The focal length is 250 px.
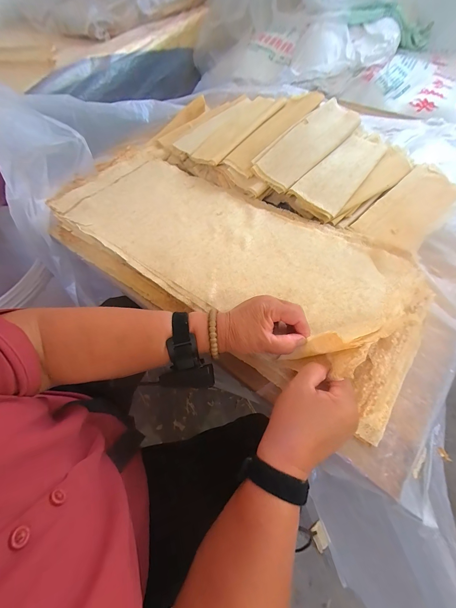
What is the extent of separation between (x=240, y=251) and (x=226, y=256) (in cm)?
3.0

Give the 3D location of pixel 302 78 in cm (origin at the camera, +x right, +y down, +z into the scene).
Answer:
(32.5, -98.8, 109.8)

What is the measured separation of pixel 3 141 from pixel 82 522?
27.17 inches

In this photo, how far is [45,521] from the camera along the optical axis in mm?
193

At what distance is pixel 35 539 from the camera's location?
0.597 feet

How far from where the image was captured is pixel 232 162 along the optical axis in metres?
0.572

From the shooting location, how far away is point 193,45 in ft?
3.674

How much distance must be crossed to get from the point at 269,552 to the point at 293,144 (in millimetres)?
670

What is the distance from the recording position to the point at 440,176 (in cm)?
55.6

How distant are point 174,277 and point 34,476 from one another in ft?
1.015

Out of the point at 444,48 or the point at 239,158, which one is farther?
the point at 444,48

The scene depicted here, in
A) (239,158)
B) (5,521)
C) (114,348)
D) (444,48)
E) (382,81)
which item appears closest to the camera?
(5,521)

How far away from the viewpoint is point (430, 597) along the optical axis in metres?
0.336

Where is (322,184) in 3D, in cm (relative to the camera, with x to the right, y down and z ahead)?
(19.7, -24.8, 52.0)

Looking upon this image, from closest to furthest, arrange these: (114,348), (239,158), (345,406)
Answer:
(345,406), (114,348), (239,158)

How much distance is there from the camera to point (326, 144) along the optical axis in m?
0.558

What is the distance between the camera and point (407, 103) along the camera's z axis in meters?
0.989

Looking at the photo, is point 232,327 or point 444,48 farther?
point 444,48

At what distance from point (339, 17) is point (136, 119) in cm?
111.9

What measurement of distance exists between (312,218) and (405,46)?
5.073 feet

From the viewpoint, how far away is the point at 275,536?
229mm

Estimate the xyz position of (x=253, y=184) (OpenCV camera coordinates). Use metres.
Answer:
(0.056, -0.264, 0.552)
